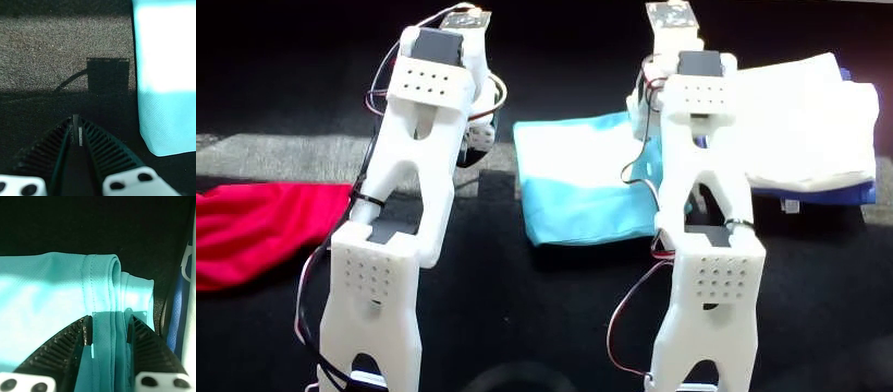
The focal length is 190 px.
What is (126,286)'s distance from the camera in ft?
0.473

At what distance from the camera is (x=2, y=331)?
14.9 cm

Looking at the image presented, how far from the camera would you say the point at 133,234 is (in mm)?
159

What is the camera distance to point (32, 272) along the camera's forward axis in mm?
144

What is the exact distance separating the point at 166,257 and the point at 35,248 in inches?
4.42

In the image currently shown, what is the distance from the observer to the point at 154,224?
156 mm

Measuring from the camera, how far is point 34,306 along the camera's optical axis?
147mm

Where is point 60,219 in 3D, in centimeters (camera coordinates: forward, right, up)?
(15.9, -3.1, 6.3)

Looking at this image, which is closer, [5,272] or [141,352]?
[141,352]

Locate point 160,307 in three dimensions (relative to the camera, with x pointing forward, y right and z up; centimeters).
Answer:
(17.1, 5.6, -1.2)

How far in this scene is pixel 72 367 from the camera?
96 mm

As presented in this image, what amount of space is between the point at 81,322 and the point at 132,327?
0.109 ft

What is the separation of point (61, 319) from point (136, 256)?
0.269ft

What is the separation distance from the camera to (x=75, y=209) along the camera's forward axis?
157 millimetres

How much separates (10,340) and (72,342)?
0.229 feet

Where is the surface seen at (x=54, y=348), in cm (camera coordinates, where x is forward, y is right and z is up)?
(10.1, -2.3, -2.9)

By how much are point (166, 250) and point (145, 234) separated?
0.022 metres

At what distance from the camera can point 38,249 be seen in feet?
0.538

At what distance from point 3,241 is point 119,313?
117 mm
